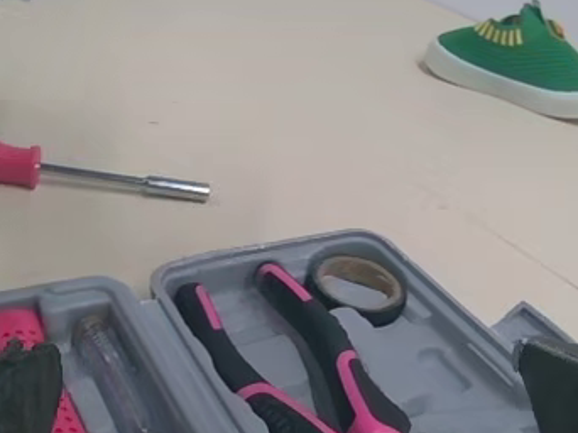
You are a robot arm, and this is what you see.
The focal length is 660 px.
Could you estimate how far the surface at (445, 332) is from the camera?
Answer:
27.8 cm
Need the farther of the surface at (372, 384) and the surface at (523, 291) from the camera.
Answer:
The surface at (523, 291)
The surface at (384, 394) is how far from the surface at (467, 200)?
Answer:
22.0 cm
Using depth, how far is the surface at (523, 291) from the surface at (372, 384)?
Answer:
14.5 cm
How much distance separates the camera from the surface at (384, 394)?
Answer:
23.2 cm
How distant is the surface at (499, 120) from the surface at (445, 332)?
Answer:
32.8 cm
